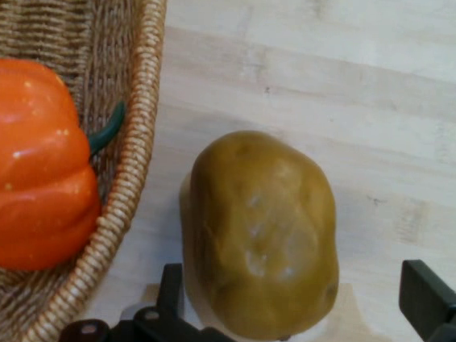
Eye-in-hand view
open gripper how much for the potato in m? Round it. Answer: 0.06 m
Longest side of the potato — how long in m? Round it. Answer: 0.09 m
